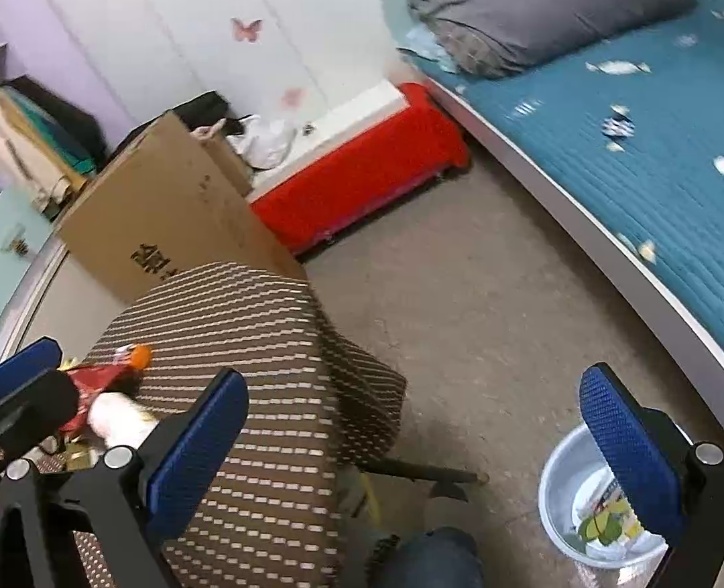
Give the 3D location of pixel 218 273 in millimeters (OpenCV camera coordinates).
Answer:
(-162, -20, 447)

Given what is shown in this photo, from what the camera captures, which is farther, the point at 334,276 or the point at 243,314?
the point at 334,276

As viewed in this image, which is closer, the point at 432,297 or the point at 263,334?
the point at 263,334

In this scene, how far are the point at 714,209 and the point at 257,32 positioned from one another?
5.199 feet

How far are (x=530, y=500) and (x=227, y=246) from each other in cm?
102.9

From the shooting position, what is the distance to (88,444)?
0.333m

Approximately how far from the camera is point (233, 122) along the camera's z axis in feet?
4.734

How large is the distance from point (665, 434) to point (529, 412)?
0.882 metres

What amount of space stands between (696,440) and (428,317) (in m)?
0.799

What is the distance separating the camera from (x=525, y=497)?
745mm

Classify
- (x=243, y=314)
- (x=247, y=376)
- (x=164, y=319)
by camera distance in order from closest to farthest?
(x=247, y=376) → (x=243, y=314) → (x=164, y=319)

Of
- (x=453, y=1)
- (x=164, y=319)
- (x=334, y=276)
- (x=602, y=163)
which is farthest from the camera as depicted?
(x=334, y=276)

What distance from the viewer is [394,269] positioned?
1.390 m

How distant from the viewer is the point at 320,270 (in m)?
1.600

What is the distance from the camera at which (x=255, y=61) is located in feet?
4.653

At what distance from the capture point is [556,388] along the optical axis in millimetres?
852

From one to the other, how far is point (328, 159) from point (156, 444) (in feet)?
4.596

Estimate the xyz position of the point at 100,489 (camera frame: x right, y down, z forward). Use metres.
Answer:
(-0.052, 0.039, 0.062)

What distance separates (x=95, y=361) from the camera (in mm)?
512

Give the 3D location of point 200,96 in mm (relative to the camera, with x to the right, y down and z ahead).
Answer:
(-656, -749, 1400)

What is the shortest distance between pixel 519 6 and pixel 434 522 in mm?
1269

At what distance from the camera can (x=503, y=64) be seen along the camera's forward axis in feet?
3.035

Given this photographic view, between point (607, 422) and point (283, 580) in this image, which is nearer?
point (607, 422)
